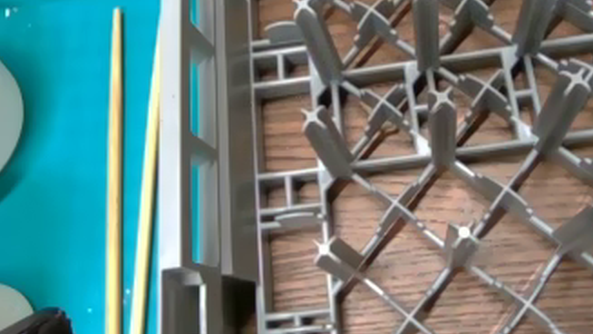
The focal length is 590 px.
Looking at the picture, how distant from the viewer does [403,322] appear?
0.289 m

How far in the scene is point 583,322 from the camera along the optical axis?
27.1cm

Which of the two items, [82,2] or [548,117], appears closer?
[548,117]

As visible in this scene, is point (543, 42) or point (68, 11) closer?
point (543, 42)

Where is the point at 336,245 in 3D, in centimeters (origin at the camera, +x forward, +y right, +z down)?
(23.3, 1.6, 3.1)

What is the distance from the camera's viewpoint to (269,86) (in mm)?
333

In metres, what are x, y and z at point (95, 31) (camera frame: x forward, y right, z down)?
(0.388, -0.129, -0.088)

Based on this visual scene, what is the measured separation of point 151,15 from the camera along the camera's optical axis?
0.381 m

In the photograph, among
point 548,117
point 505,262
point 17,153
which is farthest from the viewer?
point 17,153

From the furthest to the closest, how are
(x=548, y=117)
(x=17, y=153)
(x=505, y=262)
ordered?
(x=17, y=153) > (x=505, y=262) > (x=548, y=117)

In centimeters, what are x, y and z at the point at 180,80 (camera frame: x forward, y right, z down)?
(24.9, -4.7, -3.6)

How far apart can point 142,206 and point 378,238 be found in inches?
5.38

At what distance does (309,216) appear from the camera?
1.002ft

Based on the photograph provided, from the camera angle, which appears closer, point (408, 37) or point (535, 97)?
point (535, 97)

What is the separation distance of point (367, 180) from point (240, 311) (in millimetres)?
91

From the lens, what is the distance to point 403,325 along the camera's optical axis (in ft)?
0.940

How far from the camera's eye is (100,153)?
363 millimetres

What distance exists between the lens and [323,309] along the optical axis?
0.293 meters

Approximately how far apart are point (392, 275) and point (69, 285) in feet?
0.592

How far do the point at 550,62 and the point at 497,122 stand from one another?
1.65 inches

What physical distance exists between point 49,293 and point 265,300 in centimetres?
13.0

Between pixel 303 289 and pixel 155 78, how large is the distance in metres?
0.157

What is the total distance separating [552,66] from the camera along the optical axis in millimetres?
297
